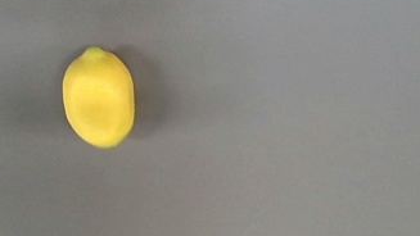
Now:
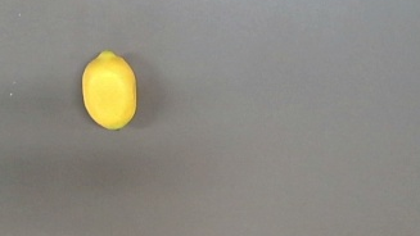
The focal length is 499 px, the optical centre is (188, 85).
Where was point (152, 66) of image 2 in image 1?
[153, 62]
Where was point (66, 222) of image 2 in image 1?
out of view
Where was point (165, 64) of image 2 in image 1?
[170, 60]
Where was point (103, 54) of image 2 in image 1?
[88, 53]
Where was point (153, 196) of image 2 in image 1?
[157, 218]
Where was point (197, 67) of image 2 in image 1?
[212, 63]
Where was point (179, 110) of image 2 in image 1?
[188, 118]
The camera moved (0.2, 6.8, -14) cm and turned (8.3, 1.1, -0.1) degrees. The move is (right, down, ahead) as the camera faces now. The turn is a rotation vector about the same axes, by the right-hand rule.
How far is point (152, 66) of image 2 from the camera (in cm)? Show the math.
In image 1: (153, 62)
Lens distortion: small
With the camera's turn undone = (153, 62) rotated by (-8.3, -1.1, 0.1) degrees = (143, 134)
Shift in y = 134 - 66 = 68 px
Pixels from centre = 134 - 85 = 49 px
Depth = (focal length * move down - pixels from centre * move ahead) / shift = (499 * 6.8 - 49 * (-14)) / 68 = (3393.2 - (-686)) / 68 = 4079.2 / 68 = 60.0 cm
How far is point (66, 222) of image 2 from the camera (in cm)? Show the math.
In image 1: out of view, so can't triangulate
Depth: about 62.7 cm
